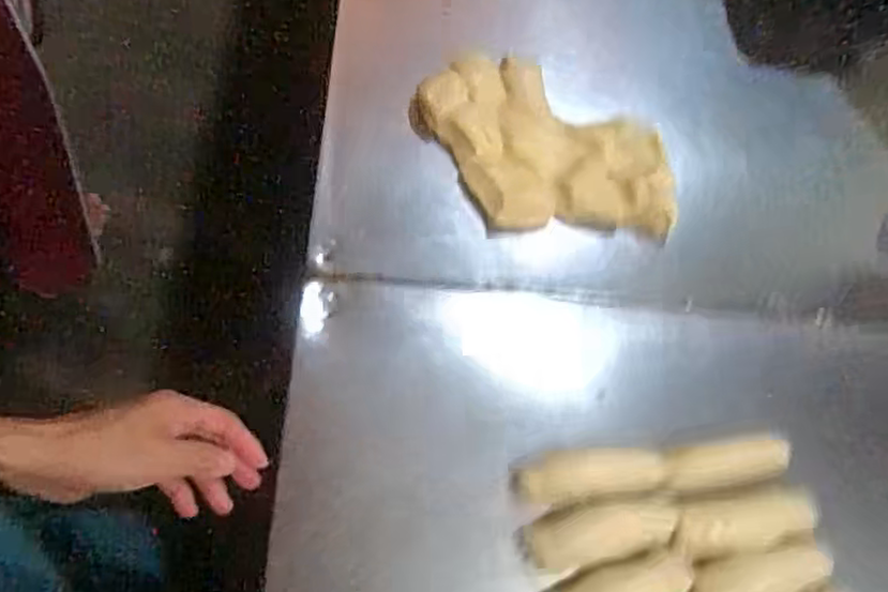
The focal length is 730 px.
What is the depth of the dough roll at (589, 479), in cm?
55.1
